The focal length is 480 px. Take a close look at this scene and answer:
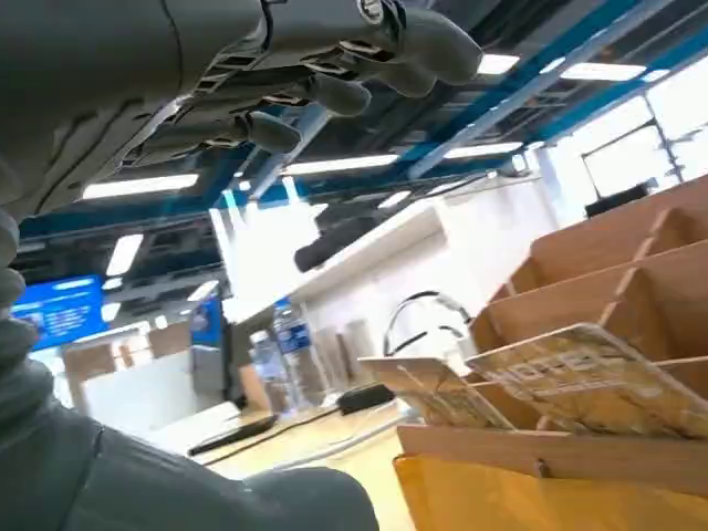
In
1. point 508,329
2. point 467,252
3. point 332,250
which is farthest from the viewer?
point 332,250

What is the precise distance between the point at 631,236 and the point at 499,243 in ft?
1.085

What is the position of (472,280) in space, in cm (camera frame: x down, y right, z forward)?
(1.8, 14.2, 56.5)

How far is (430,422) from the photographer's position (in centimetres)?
22.6

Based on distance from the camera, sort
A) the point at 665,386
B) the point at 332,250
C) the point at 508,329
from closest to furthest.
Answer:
the point at 665,386 → the point at 508,329 → the point at 332,250

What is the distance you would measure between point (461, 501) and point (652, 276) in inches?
5.39

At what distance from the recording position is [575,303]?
25.0cm

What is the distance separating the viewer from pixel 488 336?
11.63 inches

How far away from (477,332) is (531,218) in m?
0.381

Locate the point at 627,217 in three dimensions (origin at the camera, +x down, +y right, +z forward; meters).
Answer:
(-0.027, 0.155, 0.264)

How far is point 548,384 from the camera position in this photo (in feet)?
0.455

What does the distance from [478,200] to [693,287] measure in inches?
15.91

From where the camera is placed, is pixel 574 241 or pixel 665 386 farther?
pixel 574 241

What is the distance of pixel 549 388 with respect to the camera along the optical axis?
5.56 inches

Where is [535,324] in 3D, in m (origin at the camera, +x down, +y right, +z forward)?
(0.035, 0.106, 0.275)

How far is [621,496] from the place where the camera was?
5.70 inches

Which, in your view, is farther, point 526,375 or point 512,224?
point 512,224

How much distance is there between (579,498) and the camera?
0.158 m

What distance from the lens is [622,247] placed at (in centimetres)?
27.1

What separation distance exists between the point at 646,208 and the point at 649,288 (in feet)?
0.198

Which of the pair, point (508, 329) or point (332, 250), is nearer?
point (508, 329)

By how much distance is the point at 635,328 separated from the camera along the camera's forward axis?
20.8 cm

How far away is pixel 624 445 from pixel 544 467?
0.036 m
